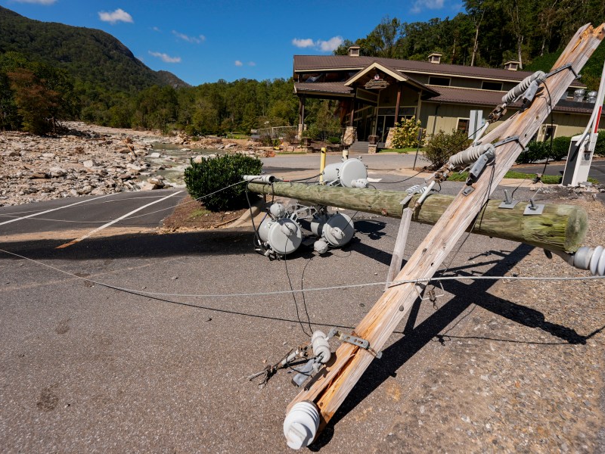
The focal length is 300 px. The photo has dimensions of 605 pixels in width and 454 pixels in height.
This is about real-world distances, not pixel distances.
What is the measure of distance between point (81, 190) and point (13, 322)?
1320 cm

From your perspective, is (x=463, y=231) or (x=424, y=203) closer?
(x=463, y=231)

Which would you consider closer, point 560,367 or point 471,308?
point 560,367

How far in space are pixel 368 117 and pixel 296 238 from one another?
33156 millimetres

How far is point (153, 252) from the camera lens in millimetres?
7632

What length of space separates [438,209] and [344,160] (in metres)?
3.39

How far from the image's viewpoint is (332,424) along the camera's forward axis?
3.04m

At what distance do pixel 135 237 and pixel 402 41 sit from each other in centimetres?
8161

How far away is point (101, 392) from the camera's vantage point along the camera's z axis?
3407 millimetres

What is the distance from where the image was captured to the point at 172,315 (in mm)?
4914

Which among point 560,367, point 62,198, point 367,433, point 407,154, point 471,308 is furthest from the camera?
point 407,154

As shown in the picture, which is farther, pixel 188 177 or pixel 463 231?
pixel 188 177

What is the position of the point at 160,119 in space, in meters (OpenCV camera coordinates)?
(-37.39, -28.40, 77.17)

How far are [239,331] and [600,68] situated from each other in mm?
68923

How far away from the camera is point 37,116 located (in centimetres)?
4028

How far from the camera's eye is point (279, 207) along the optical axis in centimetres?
668

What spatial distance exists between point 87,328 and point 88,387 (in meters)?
1.46

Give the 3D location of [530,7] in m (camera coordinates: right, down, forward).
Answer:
(46.21, -44.61, 60.89)

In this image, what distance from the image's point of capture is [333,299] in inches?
209

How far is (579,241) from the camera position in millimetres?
3087

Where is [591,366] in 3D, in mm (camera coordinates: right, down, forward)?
(3379, 1635, 3534)

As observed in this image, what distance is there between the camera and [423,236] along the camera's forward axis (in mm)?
8118

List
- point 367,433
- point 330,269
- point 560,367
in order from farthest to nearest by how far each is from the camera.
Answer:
point 330,269 > point 560,367 > point 367,433
